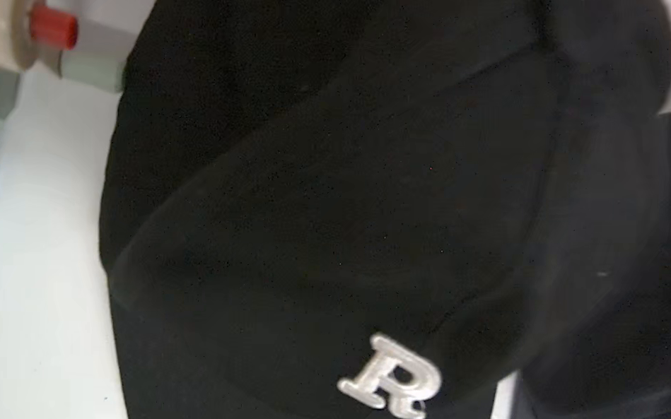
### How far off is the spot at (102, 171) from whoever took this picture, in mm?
It's about 188 mm away.

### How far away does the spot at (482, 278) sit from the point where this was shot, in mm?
Depth: 100 mm.

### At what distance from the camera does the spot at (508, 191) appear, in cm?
Maybe 9.1 cm.

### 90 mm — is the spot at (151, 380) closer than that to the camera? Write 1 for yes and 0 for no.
0

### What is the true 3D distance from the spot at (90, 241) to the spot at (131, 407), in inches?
Roughly 2.6 in in a straight line.

